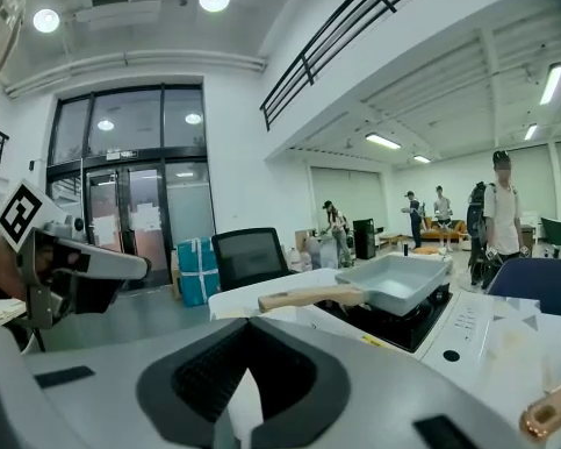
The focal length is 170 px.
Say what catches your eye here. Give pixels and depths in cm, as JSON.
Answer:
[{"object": "handle", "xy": [313, 298], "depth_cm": 23.3}]

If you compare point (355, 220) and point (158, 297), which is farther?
point (355, 220)

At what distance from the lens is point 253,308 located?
0.506 meters

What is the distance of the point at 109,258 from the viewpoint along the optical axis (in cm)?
12.1

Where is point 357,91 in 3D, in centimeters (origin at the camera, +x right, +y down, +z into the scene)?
(92.9, -151.5, 173.0)

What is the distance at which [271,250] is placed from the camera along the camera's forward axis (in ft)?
4.058

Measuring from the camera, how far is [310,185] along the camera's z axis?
161.15 inches

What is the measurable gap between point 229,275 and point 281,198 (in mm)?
2852

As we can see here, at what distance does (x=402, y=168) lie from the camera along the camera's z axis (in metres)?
5.130

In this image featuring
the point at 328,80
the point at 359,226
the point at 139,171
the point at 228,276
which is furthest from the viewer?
the point at 359,226

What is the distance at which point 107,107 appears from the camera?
86.74 inches

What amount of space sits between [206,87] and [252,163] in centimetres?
202.4

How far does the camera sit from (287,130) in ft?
9.133

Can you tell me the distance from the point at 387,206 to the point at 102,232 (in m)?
7.487

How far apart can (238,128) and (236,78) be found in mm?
1415

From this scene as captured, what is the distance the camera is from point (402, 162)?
16.779 ft

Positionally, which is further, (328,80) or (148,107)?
(148,107)

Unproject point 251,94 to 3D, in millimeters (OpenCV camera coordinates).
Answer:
(-563, -2989, 3503)
